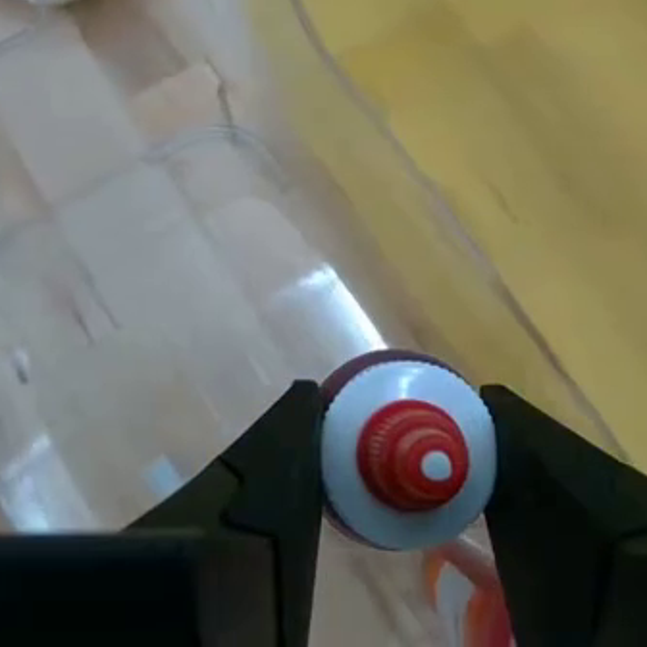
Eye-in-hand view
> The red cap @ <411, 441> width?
0.6in
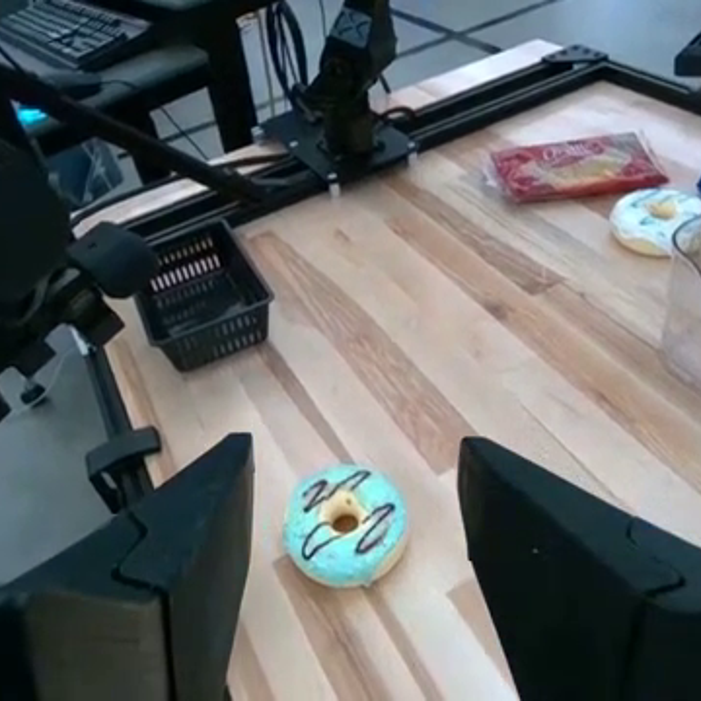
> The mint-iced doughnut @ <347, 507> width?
3.0in
